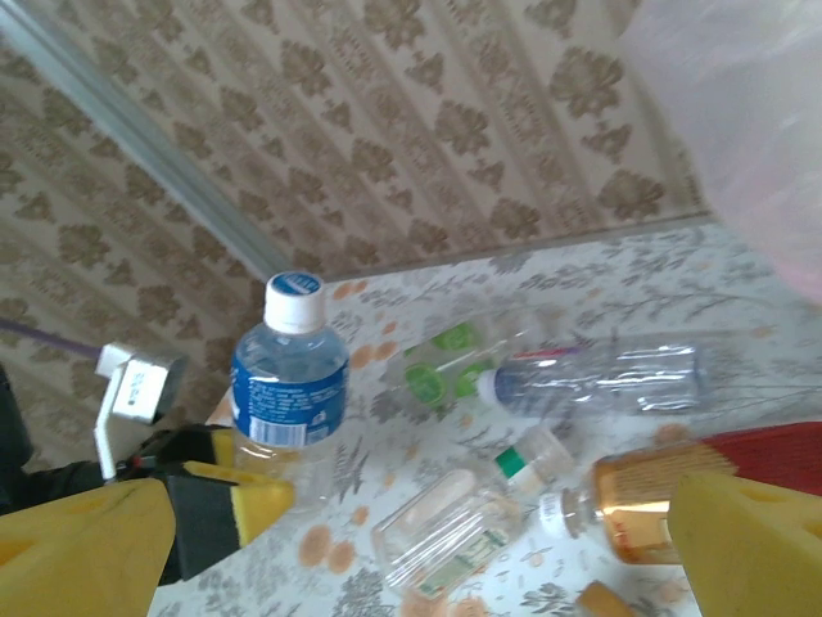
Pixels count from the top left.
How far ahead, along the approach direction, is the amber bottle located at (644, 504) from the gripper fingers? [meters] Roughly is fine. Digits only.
0.14
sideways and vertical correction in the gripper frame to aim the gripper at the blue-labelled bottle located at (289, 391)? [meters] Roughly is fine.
0.06 left, 0.08 down
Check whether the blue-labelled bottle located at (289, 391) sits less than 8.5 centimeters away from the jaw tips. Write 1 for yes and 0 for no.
0
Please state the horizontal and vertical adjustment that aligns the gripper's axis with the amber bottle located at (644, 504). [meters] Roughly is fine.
0.13 right, 0.15 down
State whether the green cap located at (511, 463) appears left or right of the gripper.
right
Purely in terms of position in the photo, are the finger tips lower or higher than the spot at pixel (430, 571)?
higher
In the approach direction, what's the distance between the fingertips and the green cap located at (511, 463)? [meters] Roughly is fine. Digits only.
0.22
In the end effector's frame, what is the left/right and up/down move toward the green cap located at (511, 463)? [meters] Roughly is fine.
0.07 right, 0.19 down
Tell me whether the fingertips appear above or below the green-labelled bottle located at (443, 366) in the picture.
below
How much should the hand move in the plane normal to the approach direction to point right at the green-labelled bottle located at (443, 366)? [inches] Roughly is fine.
1 right, 7 down
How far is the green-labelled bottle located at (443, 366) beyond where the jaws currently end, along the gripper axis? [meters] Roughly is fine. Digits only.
0.34
